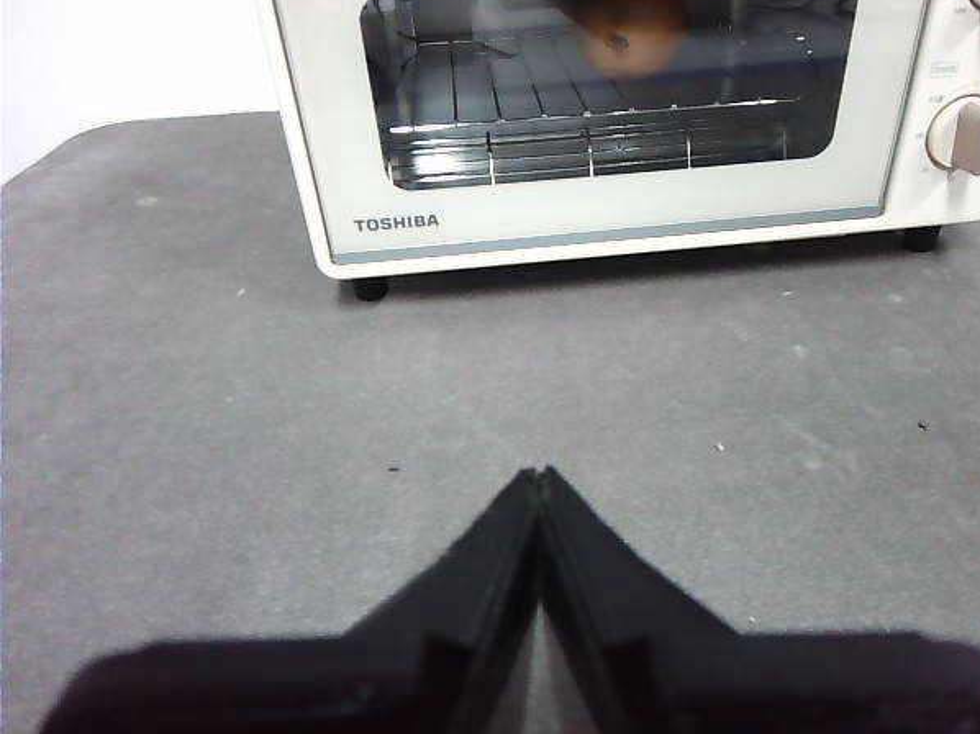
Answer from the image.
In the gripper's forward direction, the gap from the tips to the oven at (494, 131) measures 26 cm.
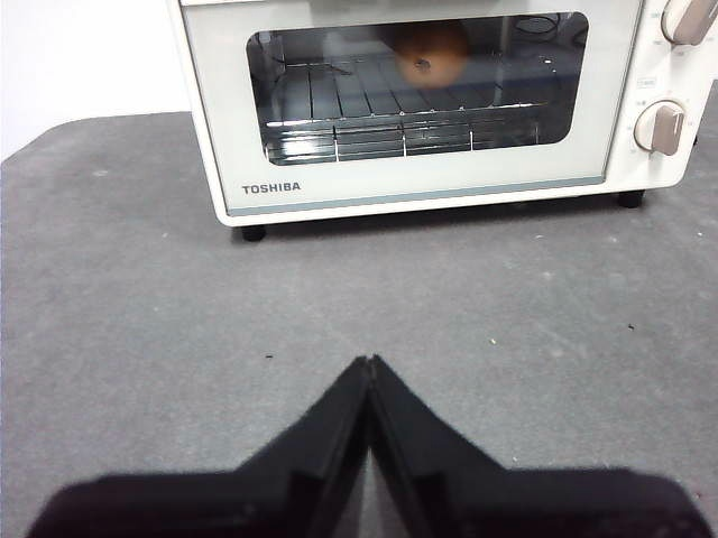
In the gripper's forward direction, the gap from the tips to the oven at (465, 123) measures 27 cm.
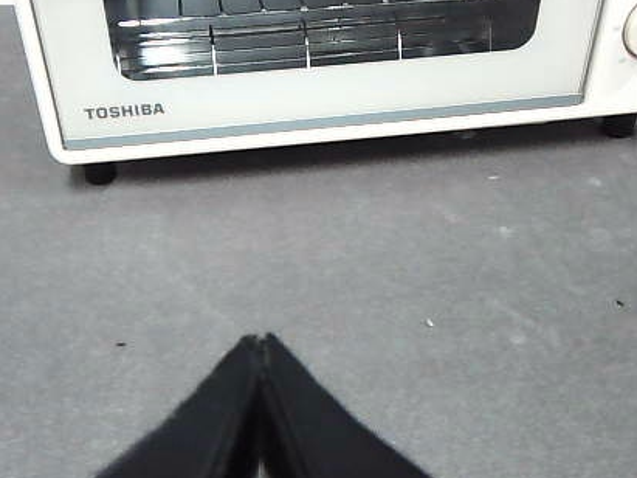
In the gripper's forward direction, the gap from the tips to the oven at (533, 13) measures 28 cm.
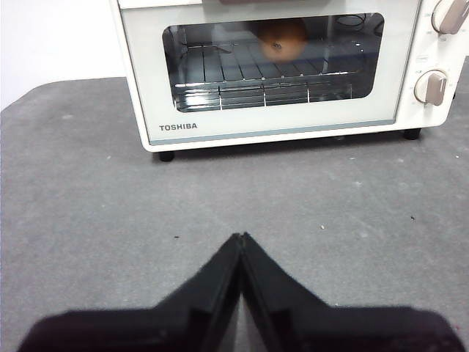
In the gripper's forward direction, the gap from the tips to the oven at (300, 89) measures 28 cm.
